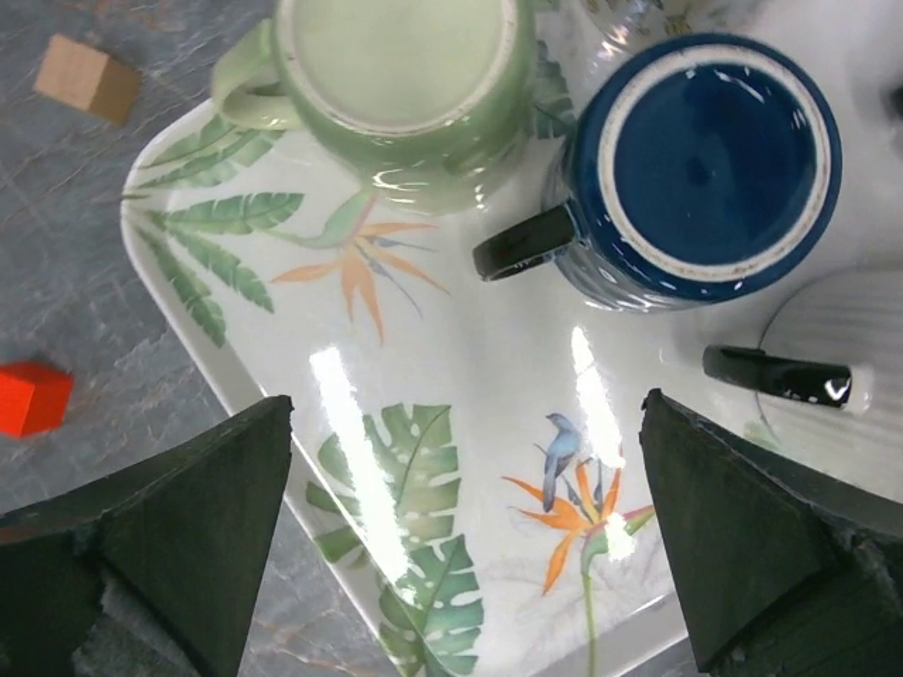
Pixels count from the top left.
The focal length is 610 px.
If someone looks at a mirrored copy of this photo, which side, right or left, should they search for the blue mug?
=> Left.
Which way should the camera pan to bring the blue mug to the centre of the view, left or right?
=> Right.
